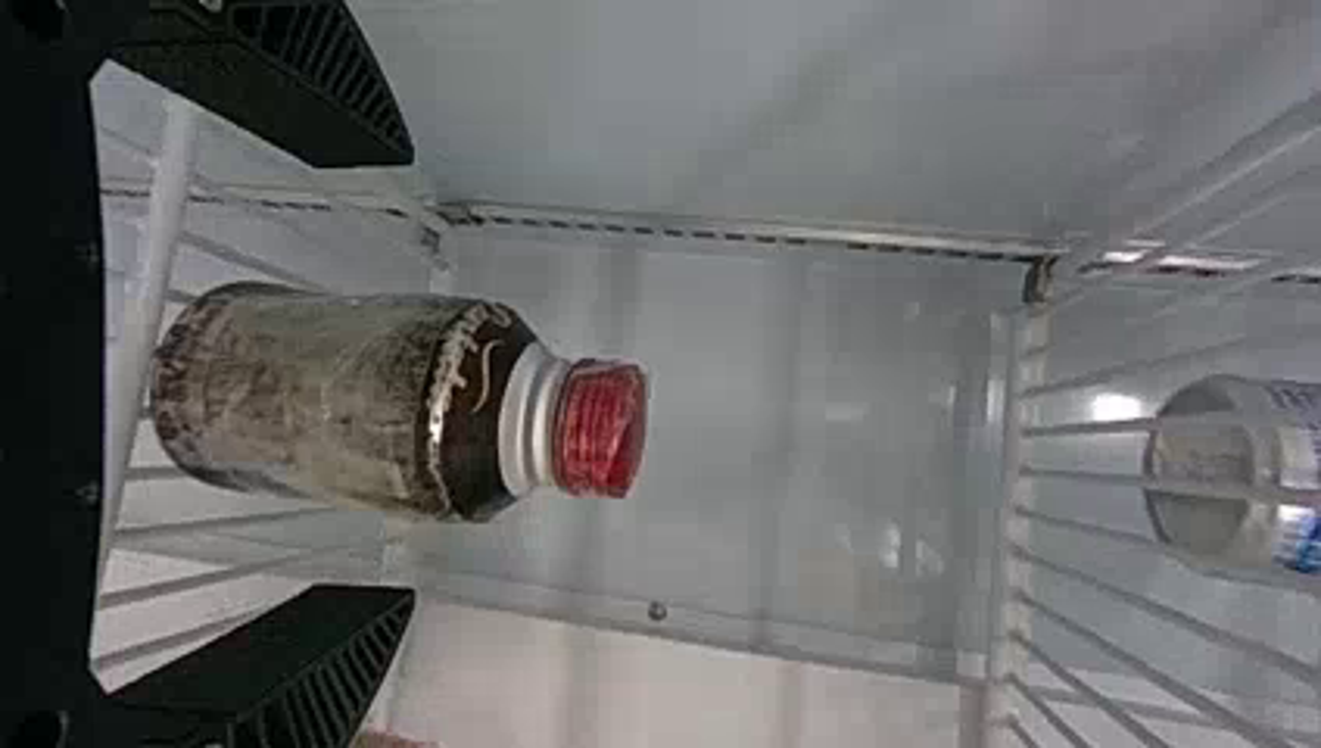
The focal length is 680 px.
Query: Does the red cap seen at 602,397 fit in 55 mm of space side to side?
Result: Yes
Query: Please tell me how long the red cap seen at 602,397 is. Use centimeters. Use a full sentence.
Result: The maximum extent of the red cap seen at 602,397 is roughly 3.5 cm.
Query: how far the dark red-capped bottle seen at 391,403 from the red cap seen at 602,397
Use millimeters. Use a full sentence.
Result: A straight line from the dark red-capped bottle seen at 391,403 to the red cap seen at 602,397 would be 53 mm long.
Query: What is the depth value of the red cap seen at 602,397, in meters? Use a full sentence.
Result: The range from the camera to the red cap seen at 602,397 is 0.178 m.
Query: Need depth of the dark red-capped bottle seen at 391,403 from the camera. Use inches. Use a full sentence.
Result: Relative to the camera, the dark red-capped bottle seen at 391,403 sits at a depth of 6.6 in.
